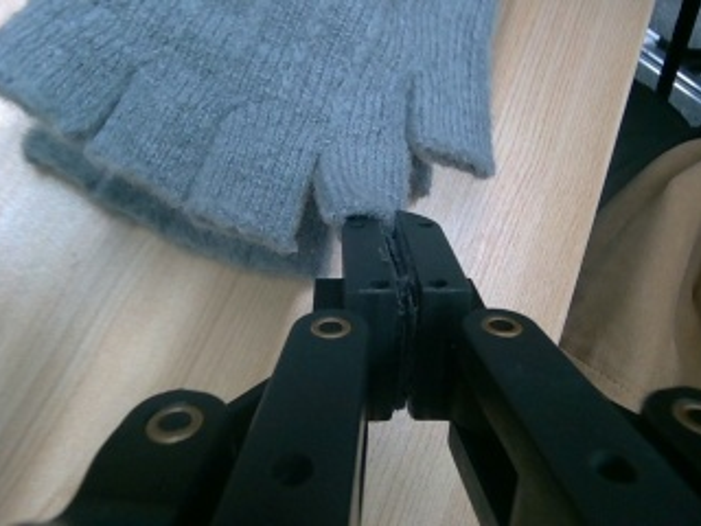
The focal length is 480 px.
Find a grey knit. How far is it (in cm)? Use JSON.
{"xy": [253, 104], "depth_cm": 11.1}
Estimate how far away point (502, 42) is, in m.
0.187
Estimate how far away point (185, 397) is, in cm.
6.4
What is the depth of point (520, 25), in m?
0.191
